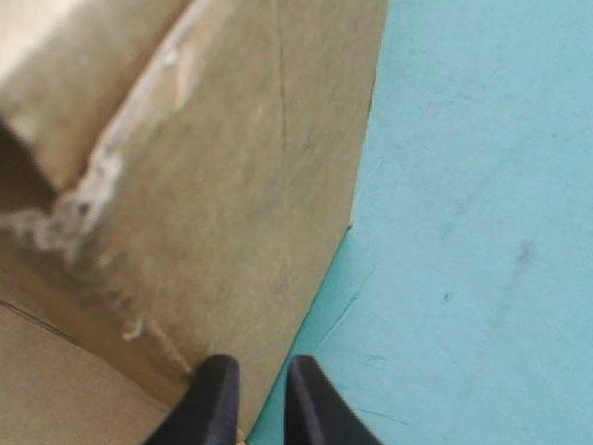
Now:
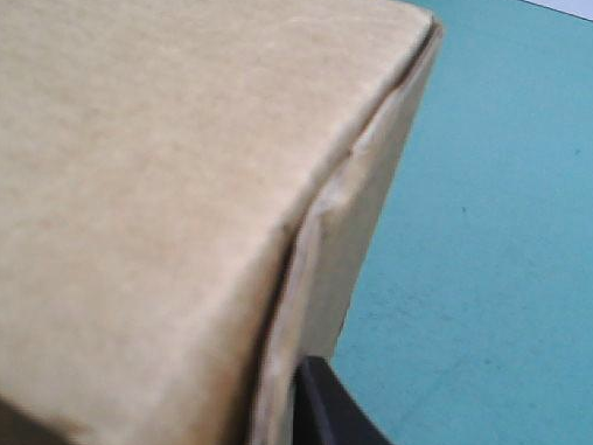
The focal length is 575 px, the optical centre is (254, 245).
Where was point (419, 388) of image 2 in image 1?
[484, 168]
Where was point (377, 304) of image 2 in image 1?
[437, 92]
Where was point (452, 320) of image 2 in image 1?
[516, 99]
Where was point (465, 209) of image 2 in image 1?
out of view
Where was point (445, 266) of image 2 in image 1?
[507, 45]
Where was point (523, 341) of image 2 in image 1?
[592, 111]
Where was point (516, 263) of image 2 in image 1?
[584, 33]
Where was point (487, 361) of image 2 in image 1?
[554, 135]
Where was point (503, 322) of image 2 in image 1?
[571, 95]
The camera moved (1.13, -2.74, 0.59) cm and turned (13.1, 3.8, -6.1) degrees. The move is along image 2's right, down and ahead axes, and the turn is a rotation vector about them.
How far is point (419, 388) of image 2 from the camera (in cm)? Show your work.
In image 1: (484, 168)
Lens distortion: small
Corrected for the turn = (484, 168) rotated by (-13.1, -3.8, 6.1) degrees = (441, 322)
Parallax in y = 322 - 388 = -66 px
Pixels from centre = 322 - 245 = 77 px
Depth = (focal length * move down - pixels from centre * move ahead) / parallax = (575 * (-2.74) - 77 * 0.59) / (-66) = (-1575.5 - 45.43) / (-66) = -1620.93 / (-66) = 24.6 cm
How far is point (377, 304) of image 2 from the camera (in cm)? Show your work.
In image 1: (437, 92)
Lens distortion: small
Corrected for the turn = (437, 92) rotated by (-13.1, -3.8, 6.1) degrees = (399, 245)
Parallax in y = 245 - 304 = -59 px
Pixels from centre = 245 - 245 = 0 px
Depth = (focal length * move down - pixels from centre * move ahead) / parallax = (575 * (-2.74) - 0 * 0.59) / (-59) = (-1575.5 - 0) / (-59) = -1575.5 / (-59) = 26.7 cm
